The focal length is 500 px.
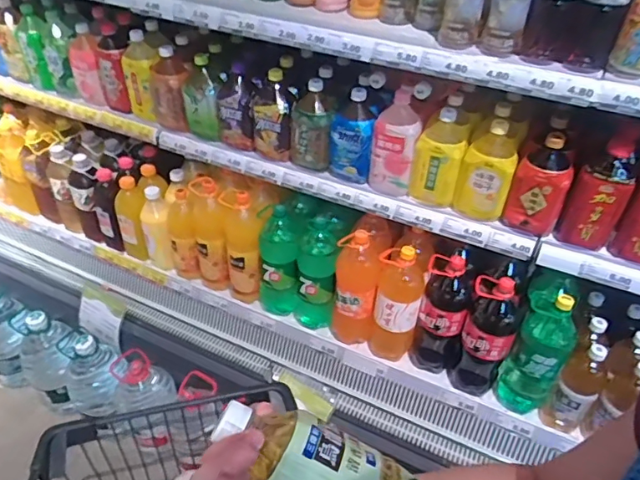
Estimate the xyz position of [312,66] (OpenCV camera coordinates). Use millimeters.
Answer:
(-15, -368, 1064)

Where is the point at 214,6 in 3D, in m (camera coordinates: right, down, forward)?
(-0.211, -0.467, 1.002)

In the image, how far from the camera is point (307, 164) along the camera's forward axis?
1.119 metres

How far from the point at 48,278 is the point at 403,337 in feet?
3.475

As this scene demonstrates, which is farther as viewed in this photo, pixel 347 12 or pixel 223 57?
pixel 223 57

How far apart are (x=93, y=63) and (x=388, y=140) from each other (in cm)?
81.6

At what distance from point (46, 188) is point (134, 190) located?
1.134 feet

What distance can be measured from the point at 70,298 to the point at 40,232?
0.851 ft

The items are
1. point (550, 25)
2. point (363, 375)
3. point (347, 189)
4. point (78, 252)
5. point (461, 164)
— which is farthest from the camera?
point (78, 252)

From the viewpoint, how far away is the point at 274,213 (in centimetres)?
116.5

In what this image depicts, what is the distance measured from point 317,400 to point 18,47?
1.193 metres

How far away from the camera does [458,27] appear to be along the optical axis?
0.785 m

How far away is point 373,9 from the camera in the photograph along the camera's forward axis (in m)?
0.908

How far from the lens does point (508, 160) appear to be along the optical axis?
903mm

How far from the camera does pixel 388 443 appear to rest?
111.7cm

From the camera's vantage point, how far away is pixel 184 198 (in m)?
1.273

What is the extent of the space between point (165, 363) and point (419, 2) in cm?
105.8

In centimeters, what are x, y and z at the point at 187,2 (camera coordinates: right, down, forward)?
(-26.9, -48.3, 102.0)

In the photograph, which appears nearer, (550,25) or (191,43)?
(550,25)

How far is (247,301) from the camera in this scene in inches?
53.02

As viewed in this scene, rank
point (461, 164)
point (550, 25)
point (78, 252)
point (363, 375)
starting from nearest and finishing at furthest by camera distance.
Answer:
point (550, 25) < point (461, 164) < point (363, 375) < point (78, 252)

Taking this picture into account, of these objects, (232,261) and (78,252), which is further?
(78,252)

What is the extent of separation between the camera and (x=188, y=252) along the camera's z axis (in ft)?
4.363
